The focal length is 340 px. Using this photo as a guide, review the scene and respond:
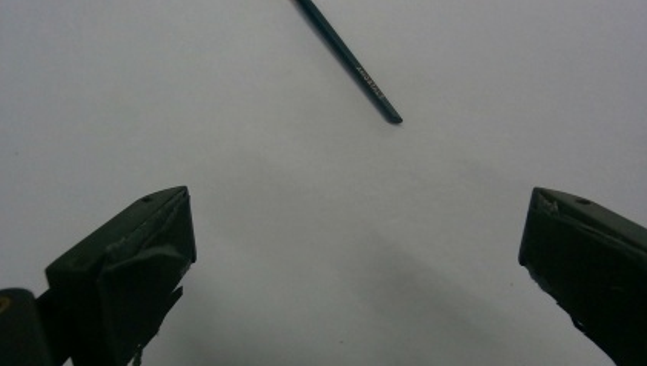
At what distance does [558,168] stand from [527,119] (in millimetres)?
29

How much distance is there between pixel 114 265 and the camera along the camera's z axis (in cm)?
6.2

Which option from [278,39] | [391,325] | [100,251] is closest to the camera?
[100,251]

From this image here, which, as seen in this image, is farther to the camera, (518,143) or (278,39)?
(278,39)

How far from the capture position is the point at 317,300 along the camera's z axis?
14.1 centimetres

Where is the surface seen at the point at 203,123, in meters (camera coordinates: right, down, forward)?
(-0.065, -0.032, 0.180)

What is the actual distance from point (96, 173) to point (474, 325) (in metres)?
0.193

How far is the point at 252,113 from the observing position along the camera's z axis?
181mm

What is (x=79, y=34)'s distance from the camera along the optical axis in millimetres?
213

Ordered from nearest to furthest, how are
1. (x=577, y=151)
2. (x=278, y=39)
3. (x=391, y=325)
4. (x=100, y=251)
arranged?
1. (x=100, y=251)
2. (x=391, y=325)
3. (x=577, y=151)
4. (x=278, y=39)

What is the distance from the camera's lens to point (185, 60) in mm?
199

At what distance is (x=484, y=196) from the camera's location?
153 millimetres

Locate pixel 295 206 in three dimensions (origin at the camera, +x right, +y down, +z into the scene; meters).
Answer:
(-0.013, 0.011, 0.158)

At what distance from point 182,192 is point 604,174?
0.588ft

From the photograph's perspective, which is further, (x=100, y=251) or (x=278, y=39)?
(x=278, y=39)

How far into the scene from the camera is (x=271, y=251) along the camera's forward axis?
0.150 m

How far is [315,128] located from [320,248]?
63 millimetres

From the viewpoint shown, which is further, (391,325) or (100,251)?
(391,325)

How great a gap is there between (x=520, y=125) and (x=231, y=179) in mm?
147

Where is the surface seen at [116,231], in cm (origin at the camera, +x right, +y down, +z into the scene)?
(-4.2, 1.0, 6.8)

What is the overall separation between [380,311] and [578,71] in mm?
163

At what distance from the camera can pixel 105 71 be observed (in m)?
0.199

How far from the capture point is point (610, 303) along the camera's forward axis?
0.065m
